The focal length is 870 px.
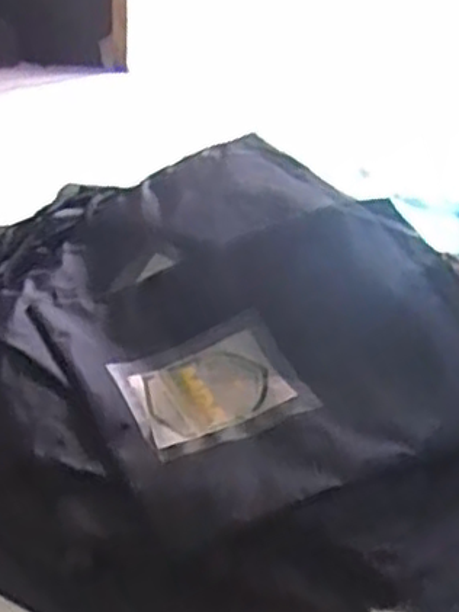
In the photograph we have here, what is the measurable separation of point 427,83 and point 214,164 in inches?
36.86

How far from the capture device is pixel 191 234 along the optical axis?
0.85 metres

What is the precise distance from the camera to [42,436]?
28.88 inches

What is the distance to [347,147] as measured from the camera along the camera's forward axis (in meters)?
1.68

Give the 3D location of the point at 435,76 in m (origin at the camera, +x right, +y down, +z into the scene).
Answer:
(0.384, -0.425, 1.691)

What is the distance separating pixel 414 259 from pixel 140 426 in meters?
0.31

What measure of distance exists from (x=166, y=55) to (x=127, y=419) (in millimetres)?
868

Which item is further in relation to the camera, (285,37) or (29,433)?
(285,37)

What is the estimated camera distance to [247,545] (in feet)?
2.21

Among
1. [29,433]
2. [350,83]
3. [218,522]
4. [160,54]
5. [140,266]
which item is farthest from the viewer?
[350,83]

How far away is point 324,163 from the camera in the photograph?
5.488ft

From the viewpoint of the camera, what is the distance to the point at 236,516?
26.40 inches

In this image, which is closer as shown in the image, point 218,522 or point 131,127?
point 218,522

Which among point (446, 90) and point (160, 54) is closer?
point (160, 54)

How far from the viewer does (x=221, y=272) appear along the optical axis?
0.84 metres

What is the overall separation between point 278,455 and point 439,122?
3.868 ft

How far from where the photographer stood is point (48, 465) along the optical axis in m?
0.71

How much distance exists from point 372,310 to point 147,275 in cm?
21.5

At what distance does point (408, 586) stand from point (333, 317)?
252 millimetres

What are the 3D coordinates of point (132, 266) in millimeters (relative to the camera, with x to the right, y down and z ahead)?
(-93, -37, 842)

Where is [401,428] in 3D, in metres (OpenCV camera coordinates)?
(0.145, 0.103, 0.731)

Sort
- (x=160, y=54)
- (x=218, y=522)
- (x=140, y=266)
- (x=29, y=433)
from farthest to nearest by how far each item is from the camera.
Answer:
(x=160, y=54)
(x=140, y=266)
(x=29, y=433)
(x=218, y=522)

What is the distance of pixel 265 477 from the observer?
0.68 m
